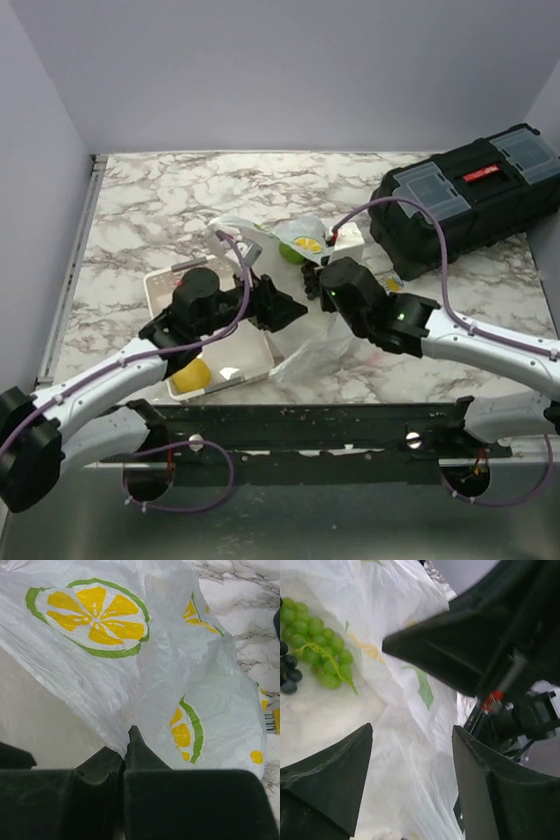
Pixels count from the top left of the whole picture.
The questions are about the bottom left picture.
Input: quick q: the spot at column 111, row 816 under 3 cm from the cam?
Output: Nope.
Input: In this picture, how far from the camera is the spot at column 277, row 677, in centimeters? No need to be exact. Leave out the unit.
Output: 33
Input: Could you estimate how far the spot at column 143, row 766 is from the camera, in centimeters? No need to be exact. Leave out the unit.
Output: 8
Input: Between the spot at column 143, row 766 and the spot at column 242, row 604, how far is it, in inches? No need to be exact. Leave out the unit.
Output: 14
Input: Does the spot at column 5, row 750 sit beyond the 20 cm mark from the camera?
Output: Nope.
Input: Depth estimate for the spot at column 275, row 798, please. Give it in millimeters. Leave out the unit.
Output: 294
